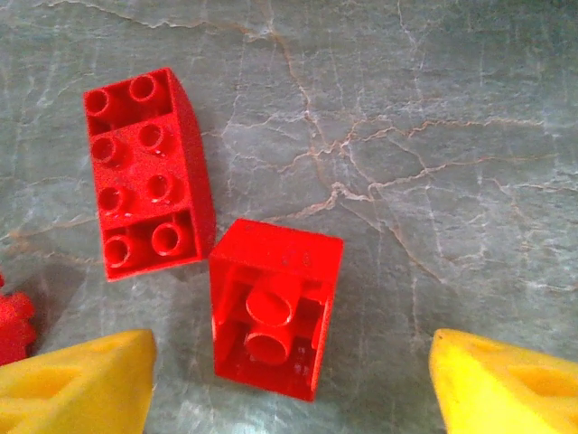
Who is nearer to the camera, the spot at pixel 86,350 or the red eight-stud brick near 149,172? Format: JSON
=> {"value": "spot at pixel 86,350"}
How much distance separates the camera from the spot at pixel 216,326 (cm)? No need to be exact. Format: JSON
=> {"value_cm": 10}
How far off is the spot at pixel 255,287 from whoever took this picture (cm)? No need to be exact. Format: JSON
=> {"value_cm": 9}
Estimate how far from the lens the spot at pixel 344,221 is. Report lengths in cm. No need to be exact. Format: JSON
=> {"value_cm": 12}
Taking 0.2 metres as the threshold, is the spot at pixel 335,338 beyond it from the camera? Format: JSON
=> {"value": false}
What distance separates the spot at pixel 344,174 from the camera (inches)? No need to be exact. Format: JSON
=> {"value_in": 5}
